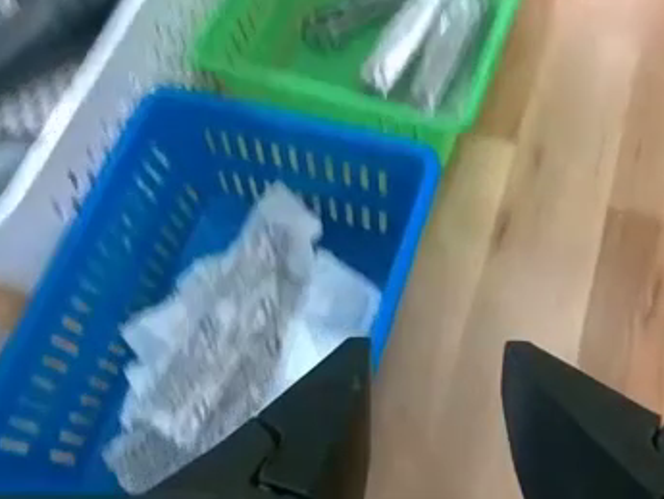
How far in front of the end effector tip, along its axis, is the blue tray located at (226, 207), in cm? Reply in plain English.
It's 16.5 cm.
Which way to the blue tray located at (226, 207) from the tool tip, left or right? Reply in plain English.
Easy: left.
